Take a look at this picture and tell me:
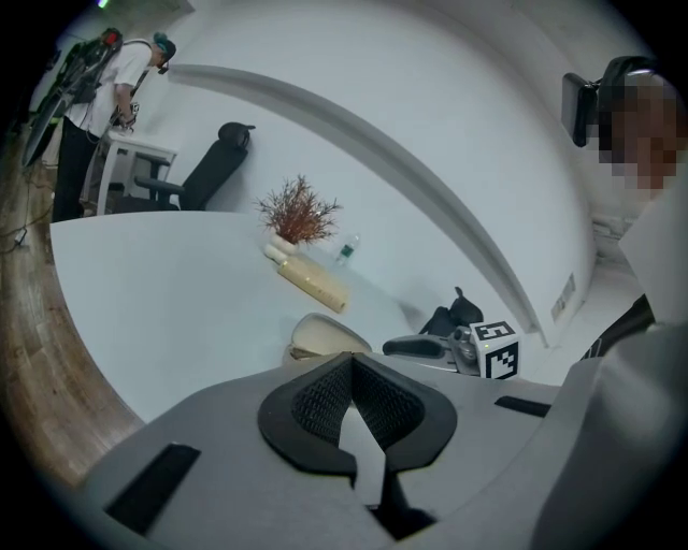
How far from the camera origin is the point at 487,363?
15.7 cm

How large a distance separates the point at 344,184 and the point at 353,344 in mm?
879

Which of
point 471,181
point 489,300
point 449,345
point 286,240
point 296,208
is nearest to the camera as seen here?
point 449,345

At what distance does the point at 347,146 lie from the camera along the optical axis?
80.7cm

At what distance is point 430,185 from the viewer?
83.8 cm

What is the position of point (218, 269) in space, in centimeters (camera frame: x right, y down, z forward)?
(-27.2, -1.2, 29.4)

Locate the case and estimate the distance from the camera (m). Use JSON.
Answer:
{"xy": [323, 334], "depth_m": 0.292}

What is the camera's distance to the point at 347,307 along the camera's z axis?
54.3 centimetres

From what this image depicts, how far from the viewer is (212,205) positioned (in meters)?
0.89

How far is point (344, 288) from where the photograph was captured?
54.5 centimetres

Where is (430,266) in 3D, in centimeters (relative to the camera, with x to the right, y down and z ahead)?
(56.4, -5.4, 102.3)

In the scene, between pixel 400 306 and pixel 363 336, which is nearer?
pixel 363 336

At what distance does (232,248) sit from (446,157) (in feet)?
3.51

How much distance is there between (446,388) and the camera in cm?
6.2

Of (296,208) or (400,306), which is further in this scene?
(400,306)

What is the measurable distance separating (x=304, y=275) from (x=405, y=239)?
749 mm

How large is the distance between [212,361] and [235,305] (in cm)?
11.8

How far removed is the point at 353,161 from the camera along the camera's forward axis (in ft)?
2.74
